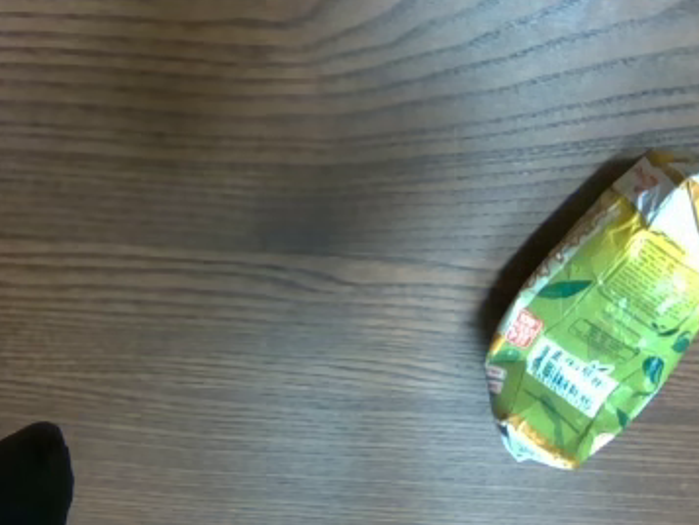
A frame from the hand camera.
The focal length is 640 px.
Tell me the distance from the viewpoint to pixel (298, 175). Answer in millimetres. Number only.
275
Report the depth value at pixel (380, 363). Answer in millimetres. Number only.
306
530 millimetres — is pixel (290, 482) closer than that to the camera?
Yes
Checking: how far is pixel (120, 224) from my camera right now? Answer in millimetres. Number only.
289
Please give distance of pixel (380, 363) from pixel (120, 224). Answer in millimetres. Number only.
135
